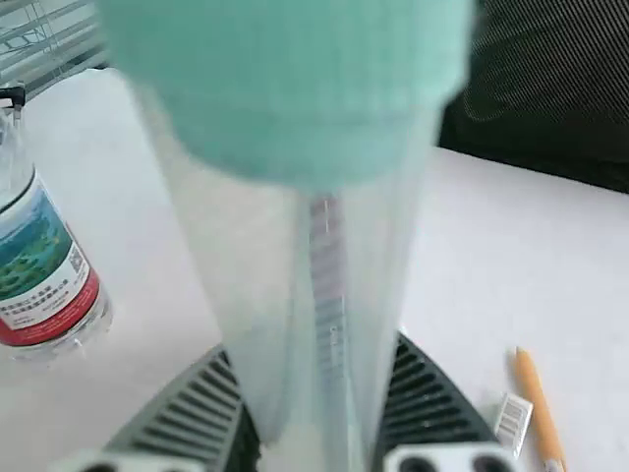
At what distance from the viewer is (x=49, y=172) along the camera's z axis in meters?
0.420

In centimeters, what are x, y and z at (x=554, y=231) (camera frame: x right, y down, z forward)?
(19.8, -0.3, 36.8)

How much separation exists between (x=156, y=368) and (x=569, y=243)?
32.4 centimetres

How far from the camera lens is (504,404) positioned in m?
0.255

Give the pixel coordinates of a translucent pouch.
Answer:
(296, 247)

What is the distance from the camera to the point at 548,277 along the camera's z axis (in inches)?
13.16

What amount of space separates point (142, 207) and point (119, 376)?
0.160 metres

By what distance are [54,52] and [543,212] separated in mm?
561

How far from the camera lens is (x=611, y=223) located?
0.374 m

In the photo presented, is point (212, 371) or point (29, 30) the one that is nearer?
point (212, 371)

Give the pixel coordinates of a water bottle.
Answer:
(39,266)

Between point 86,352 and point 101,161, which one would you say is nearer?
point 86,352

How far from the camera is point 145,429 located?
8.4 centimetres

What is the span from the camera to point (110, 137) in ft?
1.517

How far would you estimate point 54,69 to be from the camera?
1.746 ft

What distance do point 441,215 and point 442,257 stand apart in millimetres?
48

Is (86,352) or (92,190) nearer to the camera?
(86,352)

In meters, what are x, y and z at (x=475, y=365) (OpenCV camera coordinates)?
(0.101, 0.082, 0.283)

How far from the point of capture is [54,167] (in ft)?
1.394
